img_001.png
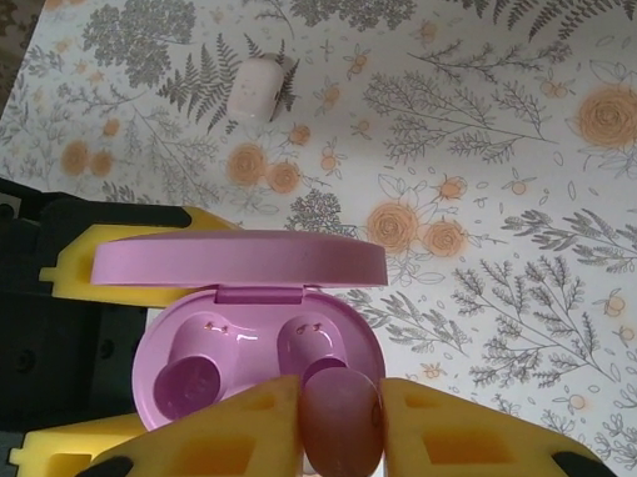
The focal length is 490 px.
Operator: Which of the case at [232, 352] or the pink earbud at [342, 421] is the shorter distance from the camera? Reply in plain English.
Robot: the pink earbud
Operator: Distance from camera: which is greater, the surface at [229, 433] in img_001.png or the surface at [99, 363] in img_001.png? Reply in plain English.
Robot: The surface at [99, 363] in img_001.png is farther.
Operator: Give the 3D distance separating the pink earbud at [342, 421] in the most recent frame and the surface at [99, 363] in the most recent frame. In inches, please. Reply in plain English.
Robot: roughly 4.2 inches
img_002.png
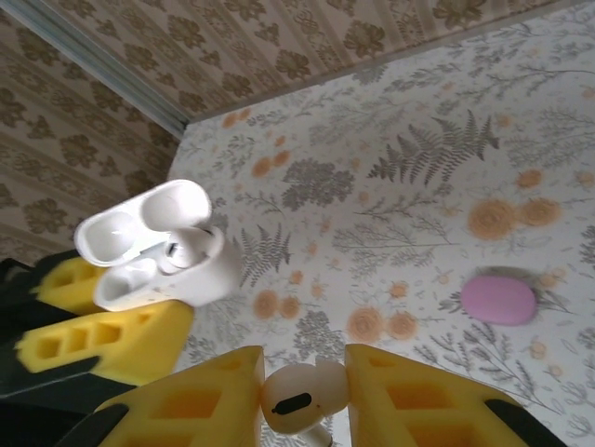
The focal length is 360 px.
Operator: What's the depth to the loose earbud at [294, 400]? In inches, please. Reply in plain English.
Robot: About 3.3 inches.
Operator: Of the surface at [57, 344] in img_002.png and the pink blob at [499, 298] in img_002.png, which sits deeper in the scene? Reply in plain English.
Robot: I'd go with the pink blob at [499, 298] in img_002.png.
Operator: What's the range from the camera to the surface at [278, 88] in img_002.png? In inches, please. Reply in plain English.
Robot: 28.2 inches from the camera.
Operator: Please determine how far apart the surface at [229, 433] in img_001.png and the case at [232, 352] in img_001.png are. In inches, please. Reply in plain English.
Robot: About 1.8 inches, straight-line.
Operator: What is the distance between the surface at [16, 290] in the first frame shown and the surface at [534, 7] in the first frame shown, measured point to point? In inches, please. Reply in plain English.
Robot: Roughly 15.1 inches.
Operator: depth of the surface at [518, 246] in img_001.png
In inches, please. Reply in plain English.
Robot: The camera is 13.5 inches from the surface at [518, 246] in img_001.png.
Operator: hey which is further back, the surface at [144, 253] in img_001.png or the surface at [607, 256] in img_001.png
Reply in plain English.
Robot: The surface at [607, 256] in img_001.png is farther.
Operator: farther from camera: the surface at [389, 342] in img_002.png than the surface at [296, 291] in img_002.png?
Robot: No
